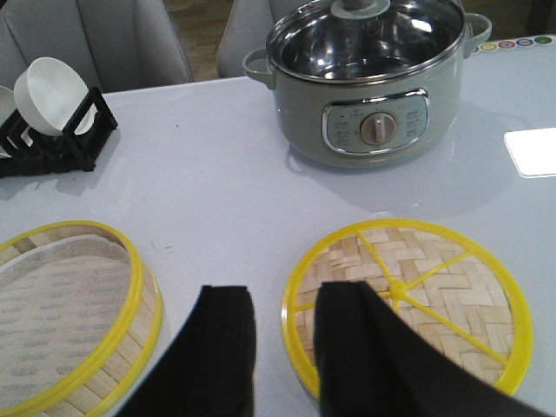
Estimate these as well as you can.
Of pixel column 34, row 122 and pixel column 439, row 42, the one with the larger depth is pixel column 34, row 122.
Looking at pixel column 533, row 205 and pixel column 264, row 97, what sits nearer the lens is pixel column 533, row 205.
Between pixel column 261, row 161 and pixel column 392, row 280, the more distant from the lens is pixel column 261, row 161.
